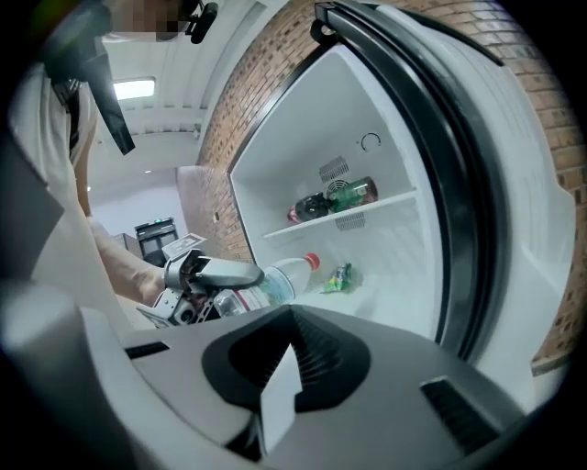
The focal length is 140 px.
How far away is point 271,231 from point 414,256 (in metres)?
0.383

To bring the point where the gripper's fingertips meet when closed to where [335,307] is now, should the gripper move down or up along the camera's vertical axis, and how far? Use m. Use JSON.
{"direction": "down", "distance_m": 0.123}

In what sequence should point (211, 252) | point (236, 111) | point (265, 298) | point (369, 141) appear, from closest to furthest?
point (265, 298) < point (369, 141) < point (236, 111) < point (211, 252)

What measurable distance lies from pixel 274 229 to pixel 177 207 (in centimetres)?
505.2

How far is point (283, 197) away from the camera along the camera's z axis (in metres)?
0.460

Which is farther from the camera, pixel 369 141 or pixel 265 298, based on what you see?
pixel 369 141

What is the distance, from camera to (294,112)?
0.641ft

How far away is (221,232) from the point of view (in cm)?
166.9

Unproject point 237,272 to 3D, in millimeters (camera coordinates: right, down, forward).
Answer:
(-60, 43, 144)

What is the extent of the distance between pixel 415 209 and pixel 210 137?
1.884 metres

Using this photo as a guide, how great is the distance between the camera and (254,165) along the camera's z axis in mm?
341

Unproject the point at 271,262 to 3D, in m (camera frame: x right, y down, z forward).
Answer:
(-0.061, 0.086, 0.400)

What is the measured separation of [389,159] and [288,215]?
29.7 centimetres

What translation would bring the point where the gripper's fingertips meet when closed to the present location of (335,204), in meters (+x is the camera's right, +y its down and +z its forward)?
(0.108, -0.119, 0.201)

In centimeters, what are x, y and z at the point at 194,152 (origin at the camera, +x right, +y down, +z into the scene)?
(-150.5, -124.5, 171.0)

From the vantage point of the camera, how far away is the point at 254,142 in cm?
25.4

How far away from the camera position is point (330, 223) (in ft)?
1.360

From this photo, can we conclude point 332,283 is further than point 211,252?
No

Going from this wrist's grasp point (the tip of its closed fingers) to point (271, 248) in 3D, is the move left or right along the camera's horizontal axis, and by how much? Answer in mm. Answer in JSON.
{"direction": "left", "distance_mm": 52}

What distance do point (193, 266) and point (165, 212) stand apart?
517.5cm

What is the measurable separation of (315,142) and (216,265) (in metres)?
0.337

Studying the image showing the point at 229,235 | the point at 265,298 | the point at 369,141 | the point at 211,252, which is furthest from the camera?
the point at 211,252

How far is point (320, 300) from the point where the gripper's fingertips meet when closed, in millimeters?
284

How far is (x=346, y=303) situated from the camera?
29.5 centimetres

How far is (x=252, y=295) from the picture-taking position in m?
0.140

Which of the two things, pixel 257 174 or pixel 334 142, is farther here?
pixel 257 174

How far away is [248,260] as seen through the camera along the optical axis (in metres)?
1.301
